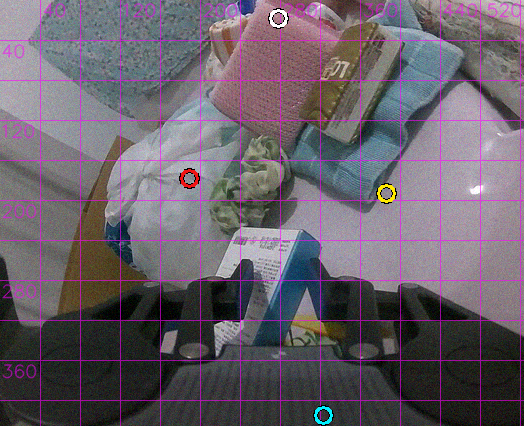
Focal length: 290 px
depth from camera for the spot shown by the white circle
Around 185 millimetres
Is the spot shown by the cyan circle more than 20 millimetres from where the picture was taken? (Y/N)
Y
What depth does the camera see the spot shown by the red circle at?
Around 238 millimetres
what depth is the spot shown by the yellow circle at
Around 150 millimetres
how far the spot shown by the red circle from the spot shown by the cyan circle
Around 219 millimetres
